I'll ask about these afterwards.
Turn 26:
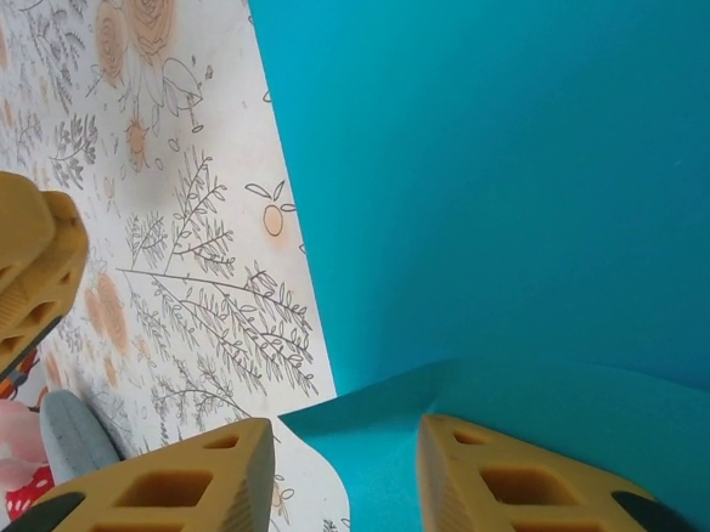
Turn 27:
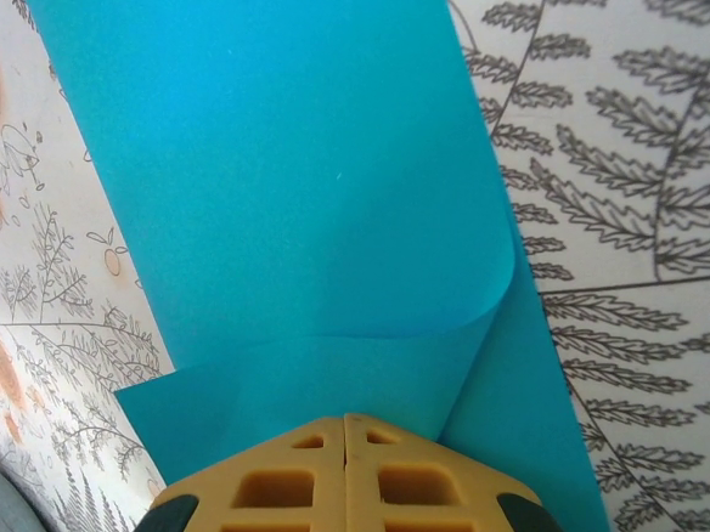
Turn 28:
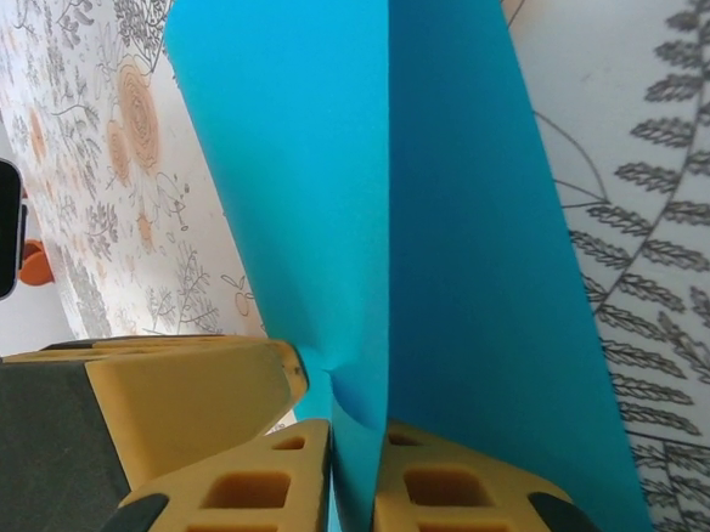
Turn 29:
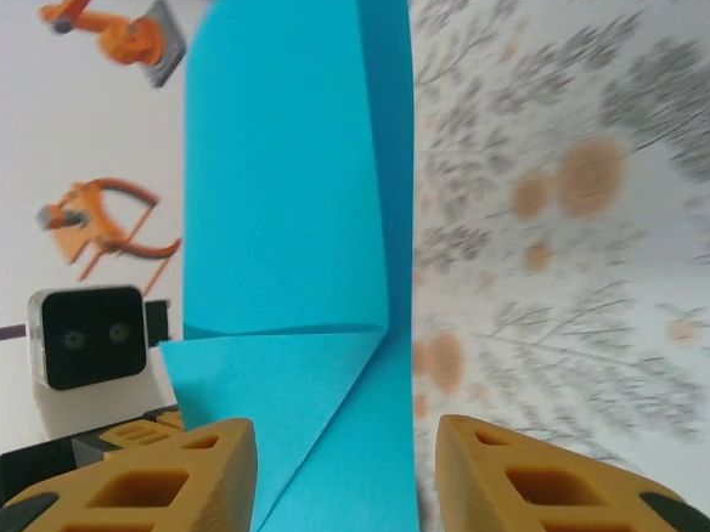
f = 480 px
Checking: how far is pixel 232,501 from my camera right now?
7.7 centimetres
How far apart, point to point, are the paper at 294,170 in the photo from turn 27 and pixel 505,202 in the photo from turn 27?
3.6 centimetres
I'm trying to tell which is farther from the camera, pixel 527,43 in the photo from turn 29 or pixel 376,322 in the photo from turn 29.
pixel 527,43 in the photo from turn 29
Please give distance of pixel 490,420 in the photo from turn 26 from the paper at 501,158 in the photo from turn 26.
4.4 centimetres
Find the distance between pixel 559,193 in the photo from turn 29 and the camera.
26.7 centimetres
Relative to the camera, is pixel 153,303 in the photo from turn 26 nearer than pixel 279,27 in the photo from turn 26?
no
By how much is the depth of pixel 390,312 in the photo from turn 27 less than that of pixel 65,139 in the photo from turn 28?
22.3 centimetres
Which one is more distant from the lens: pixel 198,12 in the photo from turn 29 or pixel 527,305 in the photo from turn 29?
pixel 198,12 in the photo from turn 29
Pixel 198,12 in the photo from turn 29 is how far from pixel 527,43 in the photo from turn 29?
56.5 centimetres
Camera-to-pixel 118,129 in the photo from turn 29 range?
64.9 centimetres
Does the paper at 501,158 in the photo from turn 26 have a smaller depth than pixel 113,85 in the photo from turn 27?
yes
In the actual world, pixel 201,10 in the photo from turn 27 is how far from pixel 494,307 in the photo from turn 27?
7.1 centimetres
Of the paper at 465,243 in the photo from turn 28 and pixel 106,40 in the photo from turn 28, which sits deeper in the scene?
pixel 106,40 in the photo from turn 28
